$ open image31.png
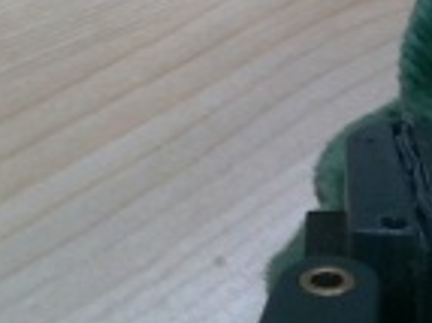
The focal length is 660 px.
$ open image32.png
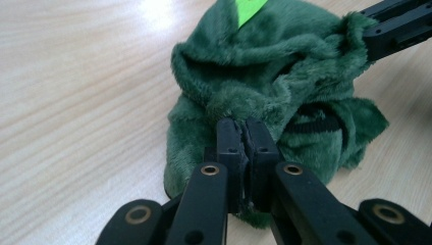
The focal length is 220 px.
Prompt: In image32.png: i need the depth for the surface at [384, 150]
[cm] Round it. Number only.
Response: 19

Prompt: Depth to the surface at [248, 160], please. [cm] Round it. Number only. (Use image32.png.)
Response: 8

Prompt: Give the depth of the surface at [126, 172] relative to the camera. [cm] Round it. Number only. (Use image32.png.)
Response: 15

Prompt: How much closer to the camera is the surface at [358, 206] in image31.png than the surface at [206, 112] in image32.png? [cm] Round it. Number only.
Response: 5

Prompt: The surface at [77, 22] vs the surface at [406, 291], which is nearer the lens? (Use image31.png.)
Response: surface at [406, 291]

